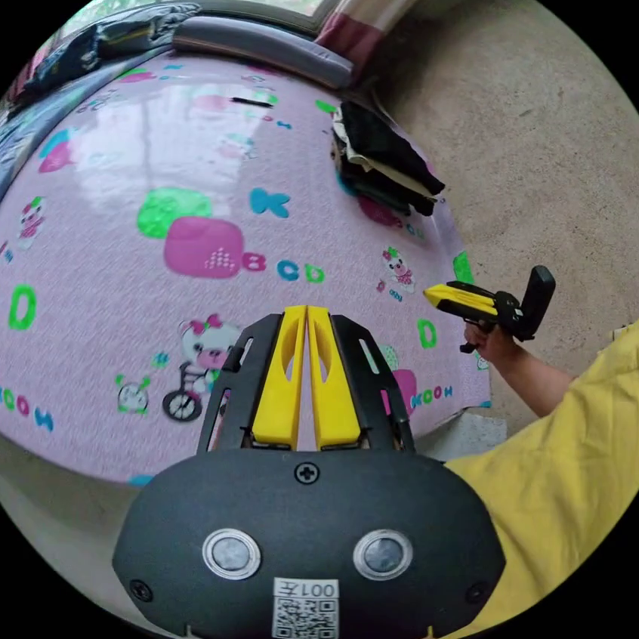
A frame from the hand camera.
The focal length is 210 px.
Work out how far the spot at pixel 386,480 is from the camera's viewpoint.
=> 4.6 centimeters.
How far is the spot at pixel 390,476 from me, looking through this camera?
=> 4.7 centimeters.
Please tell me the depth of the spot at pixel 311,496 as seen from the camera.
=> 4.3 centimeters.
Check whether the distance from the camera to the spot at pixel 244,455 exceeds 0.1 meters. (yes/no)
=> No.
